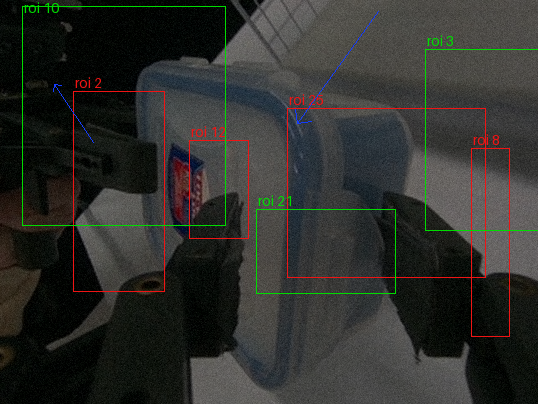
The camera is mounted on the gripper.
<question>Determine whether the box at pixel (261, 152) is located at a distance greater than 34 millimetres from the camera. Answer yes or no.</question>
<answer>yes</answer>
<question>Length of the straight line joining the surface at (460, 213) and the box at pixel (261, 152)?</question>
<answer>159 millimetres</answer>
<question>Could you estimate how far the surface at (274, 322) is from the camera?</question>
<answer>85 millimetres</answer>
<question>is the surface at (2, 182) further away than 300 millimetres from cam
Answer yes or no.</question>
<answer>no</answer>
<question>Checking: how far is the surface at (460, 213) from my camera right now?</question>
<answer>200 millimetres</answer>
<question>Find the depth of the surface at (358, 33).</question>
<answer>343 millimetres</answer>
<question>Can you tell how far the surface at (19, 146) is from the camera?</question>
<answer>173 millimetres</answer>
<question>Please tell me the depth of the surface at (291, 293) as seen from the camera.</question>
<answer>80 millimetres</answer>
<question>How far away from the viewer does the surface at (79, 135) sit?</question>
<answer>172 millimetres</answer>
